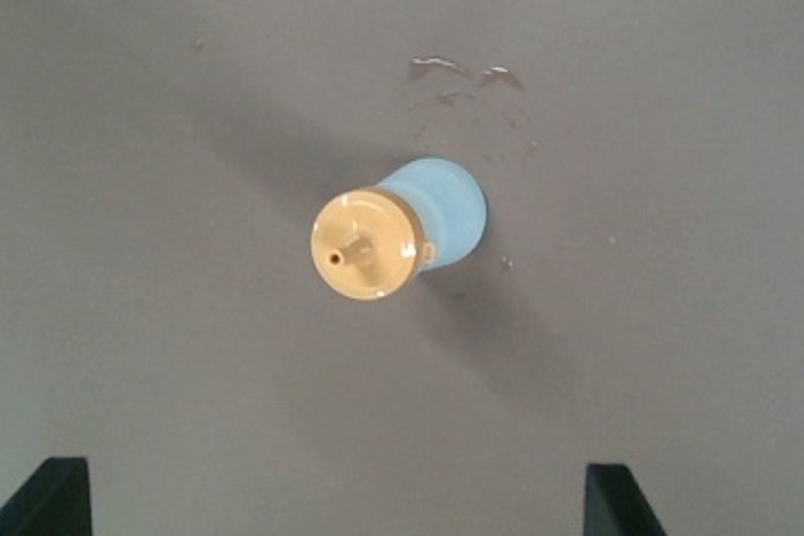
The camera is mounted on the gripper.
From the end effector fingertips to the orange cap at x=373, y=247 it is 23.8cm.
